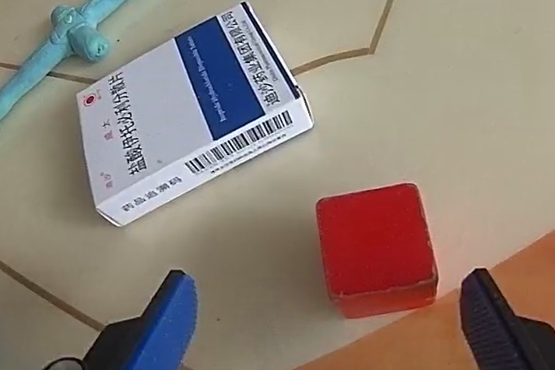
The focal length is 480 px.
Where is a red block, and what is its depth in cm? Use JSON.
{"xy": [373, 235], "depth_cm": 12.4}
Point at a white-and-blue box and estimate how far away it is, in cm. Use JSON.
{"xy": [209, 98], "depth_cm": 16.9}
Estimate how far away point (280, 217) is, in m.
0.166
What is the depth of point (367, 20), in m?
0.204
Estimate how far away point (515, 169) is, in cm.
15.9
